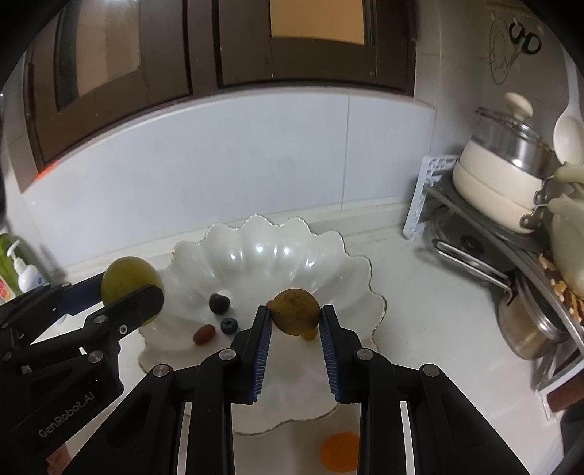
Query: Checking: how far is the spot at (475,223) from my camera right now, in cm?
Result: Approx. 22.9 centimetres
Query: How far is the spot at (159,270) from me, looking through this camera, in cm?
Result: Approx. 26.0 centimetres
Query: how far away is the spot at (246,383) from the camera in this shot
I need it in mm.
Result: Approx. 66 millimetres
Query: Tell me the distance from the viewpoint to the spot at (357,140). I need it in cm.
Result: Approx. 30.5 centimetres
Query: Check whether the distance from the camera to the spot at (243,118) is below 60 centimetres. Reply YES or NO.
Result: YES
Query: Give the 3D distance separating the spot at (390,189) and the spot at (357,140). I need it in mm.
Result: Approx. 127 millimetres
